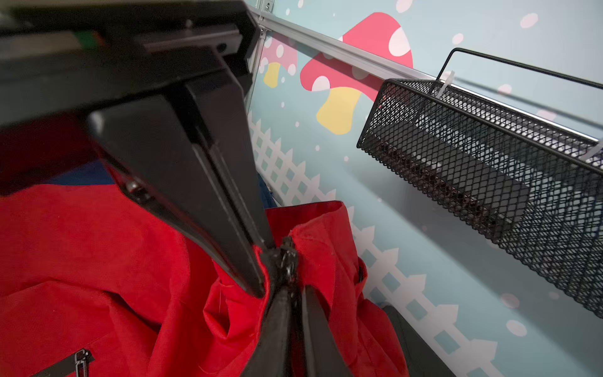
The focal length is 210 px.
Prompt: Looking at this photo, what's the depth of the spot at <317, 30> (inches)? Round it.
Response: Roughly 20 inches

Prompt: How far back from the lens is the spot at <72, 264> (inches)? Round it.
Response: Roughly 10 inches

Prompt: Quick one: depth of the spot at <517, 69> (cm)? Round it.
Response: Roughly 30 centimetres

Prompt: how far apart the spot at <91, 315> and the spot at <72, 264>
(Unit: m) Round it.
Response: Roughly 0.07 metres

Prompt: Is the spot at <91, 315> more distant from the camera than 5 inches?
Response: Yes

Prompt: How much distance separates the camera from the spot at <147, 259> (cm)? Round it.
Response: Roughly 26 centimetres

